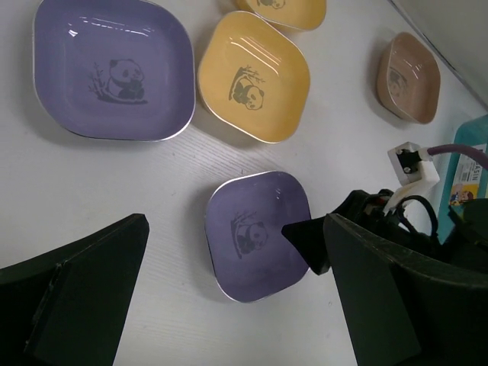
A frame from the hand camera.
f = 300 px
The fingertips would draw level with the lavender plate at (114,64) after a forward move of 21.0 centimetres.
The distance from the camera to the yellow plate at (253,72) is 38.3 centimetres.
To center on the lavender plate at (114,64), the arm must translate left.
